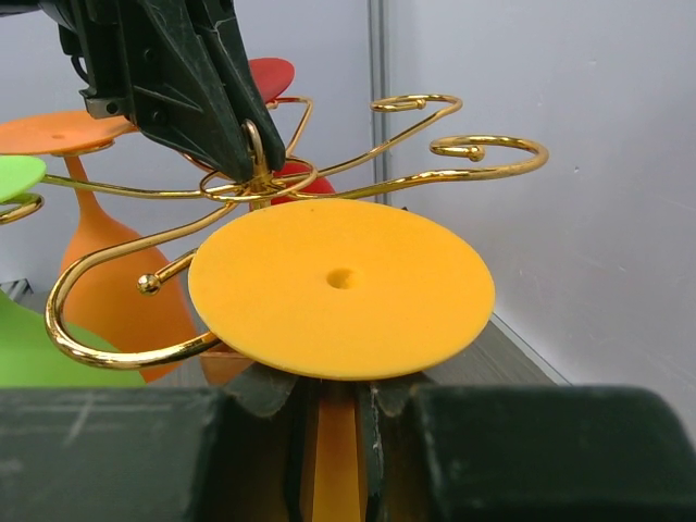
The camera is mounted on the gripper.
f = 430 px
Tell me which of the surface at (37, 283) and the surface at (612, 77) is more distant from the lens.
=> The more distant is the surface at (37, 283).
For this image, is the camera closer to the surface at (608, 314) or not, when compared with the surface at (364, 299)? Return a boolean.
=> False
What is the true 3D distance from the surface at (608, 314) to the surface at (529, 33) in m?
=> Somewhere around 0.311 m.
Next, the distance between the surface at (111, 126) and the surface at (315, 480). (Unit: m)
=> Estimated: 0.225 m.
